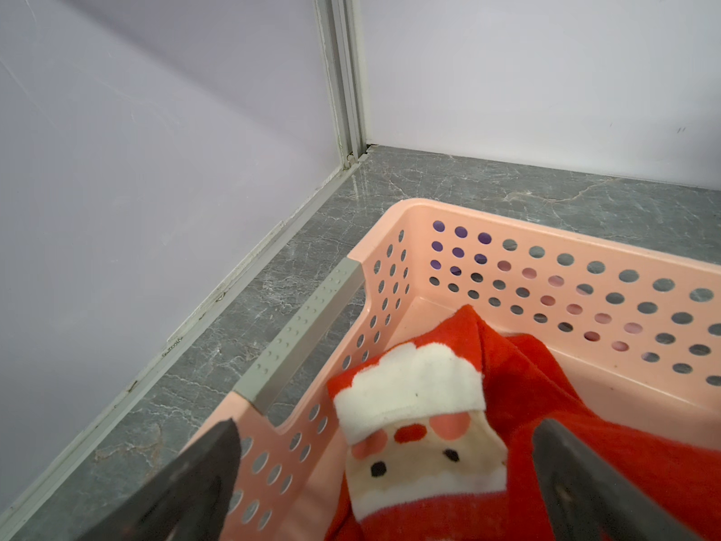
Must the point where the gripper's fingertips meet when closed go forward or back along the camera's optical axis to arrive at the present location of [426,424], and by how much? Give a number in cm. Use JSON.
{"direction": "forward", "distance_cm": 4.3}

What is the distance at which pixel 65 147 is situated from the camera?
0.215 m

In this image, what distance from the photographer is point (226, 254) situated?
0.346 meters

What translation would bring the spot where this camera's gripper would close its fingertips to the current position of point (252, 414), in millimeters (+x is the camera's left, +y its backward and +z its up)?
(49, -28, -4)

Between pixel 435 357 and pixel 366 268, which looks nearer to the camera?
pixel 435 357

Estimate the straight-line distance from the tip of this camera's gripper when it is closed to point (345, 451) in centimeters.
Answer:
9.7

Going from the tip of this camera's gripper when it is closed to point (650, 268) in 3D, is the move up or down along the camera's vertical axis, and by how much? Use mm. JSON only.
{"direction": "up", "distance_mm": 50}

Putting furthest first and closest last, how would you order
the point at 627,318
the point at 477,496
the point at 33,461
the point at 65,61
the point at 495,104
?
the point at 495,104 → the point at 33,461 → the point at 65,61 → the point at 627,318 → the point at 477,496

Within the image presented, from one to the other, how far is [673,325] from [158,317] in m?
0.382

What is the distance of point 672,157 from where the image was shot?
12.60 inches

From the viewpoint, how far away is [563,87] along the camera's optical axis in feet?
1.082

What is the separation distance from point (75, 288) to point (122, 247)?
40 mm

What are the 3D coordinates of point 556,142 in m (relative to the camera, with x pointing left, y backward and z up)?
(-0.248, -0.366, 0.151)

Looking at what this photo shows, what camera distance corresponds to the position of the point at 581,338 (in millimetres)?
186

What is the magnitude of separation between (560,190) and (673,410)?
0.750ft

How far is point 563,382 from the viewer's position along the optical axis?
174mm

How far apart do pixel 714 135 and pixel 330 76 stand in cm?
44.8

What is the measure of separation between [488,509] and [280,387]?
0.323 ft

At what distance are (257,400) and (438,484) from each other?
86 mm

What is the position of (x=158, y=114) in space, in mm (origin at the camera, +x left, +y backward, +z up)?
(164, -258, 120)

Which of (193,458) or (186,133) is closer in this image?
(193,458)

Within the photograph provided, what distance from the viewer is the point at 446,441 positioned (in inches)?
5.29

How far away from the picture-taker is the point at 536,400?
0.530 feet

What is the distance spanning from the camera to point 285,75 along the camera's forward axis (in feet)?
1.177

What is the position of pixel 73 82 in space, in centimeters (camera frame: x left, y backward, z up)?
(18.8, -21.1, 11.6)

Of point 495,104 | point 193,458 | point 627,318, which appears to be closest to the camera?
point 193,458

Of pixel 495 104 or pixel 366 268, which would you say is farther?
pixel 495 104
